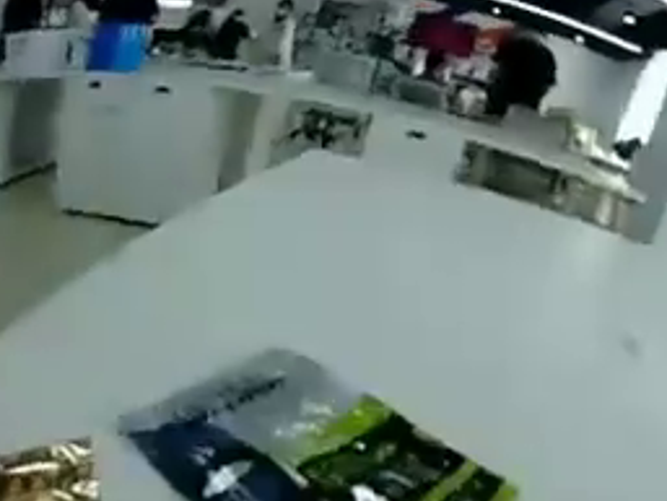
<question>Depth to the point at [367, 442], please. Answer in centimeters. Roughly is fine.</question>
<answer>It's 25cm away.</answer>
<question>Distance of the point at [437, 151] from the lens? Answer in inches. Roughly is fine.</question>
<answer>That's 87in.</answer>
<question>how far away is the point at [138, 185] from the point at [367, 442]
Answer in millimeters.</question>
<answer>approx 2694mm</answer>
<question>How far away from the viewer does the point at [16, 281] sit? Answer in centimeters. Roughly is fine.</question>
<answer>Roughly 209cm from the viewpoint.</answer>
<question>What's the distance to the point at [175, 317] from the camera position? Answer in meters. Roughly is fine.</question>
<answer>0.34m, roughly.</answer>
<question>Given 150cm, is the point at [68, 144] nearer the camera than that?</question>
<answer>No</answer>
